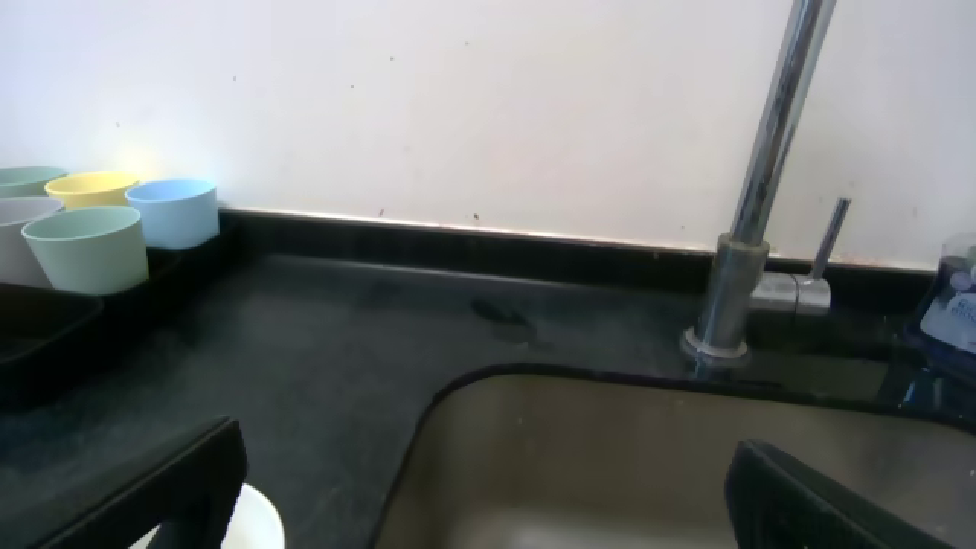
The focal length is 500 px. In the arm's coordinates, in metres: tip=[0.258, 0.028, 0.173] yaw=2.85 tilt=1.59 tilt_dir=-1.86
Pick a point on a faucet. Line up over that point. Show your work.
Faucet: at (748, 288)
Spot straight below the gripper: below the image
Error right in the image ≈ 0.194 m
Error up in the image ≈ 0.264 m
Image right, in the arm's axes = (cos(yaw), sin(yaw)) = (cos(2.85), sin(2.85)) = (-0.958, 0.287)
Image up, in the arm's axes = (-sin(yaw), cos(yaw)) = (-0.287, -0.958)
Move = error right × image right + error up × image up = 0.194 × (-0.958, 0.287) + 0.264 × (-0.287, -0.958) = (-0.262, -0.197) m
Goal = tip + move = (0.258, 0.028) + (-0.262, -0.197) = (-0.004, -0.169) m
Distance to move = √((-0.262)² + (-0.197)²) = 0.328 m
Already lined up (within 0.02 m)? 0.328 ≥ 0.02, so no
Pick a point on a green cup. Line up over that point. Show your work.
Green cup: at (86, 243)
Spot straight below the gripper: below the image
Error right in the image ≈ -0.307 m
Error up in the image ≈ 0.270 m
Image right, in the arm's axes = (cos(yaw), sin(yaw)) = (cos(2.85), sin(2.85)) = (-0.958, 0.287)
Image up, in the arm's axes = (-sin(yaw), cos(yaw)) = (-0.287, -0.958)
Move = error right × image right + error up × image up = -0.307 × (-0.958, 0.287) + 0.270 × (-0.287, -0.958) = (0.217, -0.347) m
Goal = tip + move = (0.258, 0.028) + (0.217, -0.347) = (0.475, -0.319) m
Distance to move = √(0.217² + (-0.347)²) = 0.409 m
Already lined up (within 0.02 m)? 0.409 ≥ 0.02, so no
